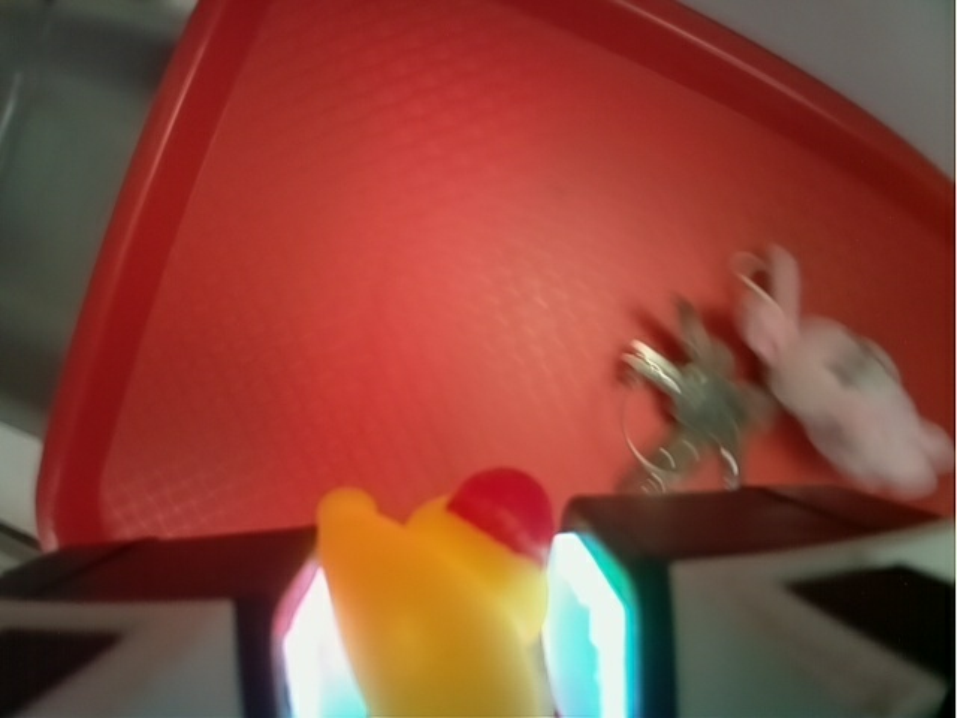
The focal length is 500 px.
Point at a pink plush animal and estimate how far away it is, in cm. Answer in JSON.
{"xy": [832, 377], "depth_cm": 15.9}
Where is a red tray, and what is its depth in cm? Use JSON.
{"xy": [404, 220], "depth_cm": 17.4}
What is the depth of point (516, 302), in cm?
17.9
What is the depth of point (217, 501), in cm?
18.6
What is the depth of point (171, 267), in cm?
17.3
